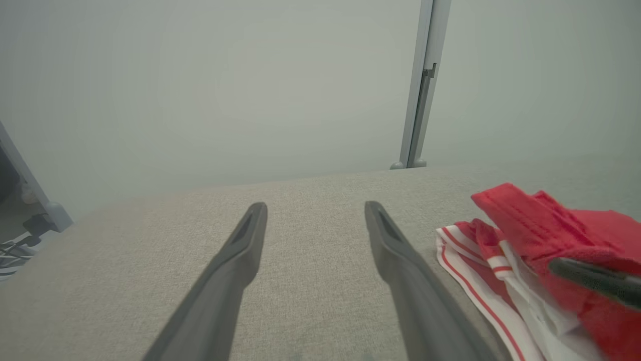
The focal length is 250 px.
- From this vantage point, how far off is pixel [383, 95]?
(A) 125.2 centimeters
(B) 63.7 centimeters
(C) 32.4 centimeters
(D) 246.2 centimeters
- B
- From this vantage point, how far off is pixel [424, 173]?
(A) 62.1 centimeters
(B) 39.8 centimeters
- B
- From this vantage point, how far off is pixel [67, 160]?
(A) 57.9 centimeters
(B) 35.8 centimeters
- A
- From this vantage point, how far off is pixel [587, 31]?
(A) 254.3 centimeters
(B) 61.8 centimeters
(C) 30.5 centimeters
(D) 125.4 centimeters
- B
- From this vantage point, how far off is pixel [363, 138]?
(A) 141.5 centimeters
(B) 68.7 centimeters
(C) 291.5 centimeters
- B
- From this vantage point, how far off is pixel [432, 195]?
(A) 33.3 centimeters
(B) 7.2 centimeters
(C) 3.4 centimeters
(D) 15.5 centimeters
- A
